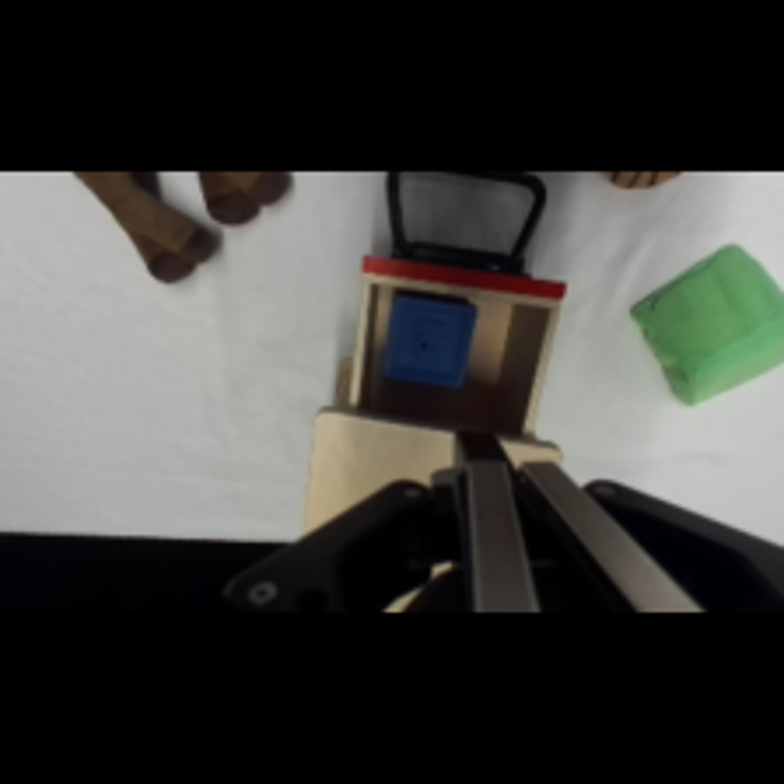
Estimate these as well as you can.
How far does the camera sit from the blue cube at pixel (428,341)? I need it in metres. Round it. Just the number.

0.28

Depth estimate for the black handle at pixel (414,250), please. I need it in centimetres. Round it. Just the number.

28

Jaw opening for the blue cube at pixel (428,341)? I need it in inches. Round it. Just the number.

2

